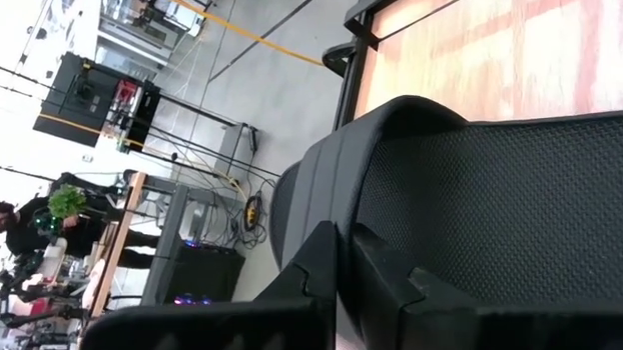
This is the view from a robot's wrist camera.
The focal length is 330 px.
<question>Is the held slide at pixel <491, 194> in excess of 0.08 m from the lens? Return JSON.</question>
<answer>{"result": true}</answer>
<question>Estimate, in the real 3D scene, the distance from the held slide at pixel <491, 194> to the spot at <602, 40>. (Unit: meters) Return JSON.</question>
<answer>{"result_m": 0.23}</answer>
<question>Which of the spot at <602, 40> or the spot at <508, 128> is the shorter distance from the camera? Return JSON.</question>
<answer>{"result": "spot at <508, 128>"}</answer>
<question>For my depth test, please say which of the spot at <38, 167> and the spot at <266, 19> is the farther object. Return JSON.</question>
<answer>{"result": "spot at <266, 19>"}</answer>
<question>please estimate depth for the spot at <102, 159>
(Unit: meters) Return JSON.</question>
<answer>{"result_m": 2.77}</answer>
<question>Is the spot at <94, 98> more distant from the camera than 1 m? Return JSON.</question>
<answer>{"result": true}</answer>
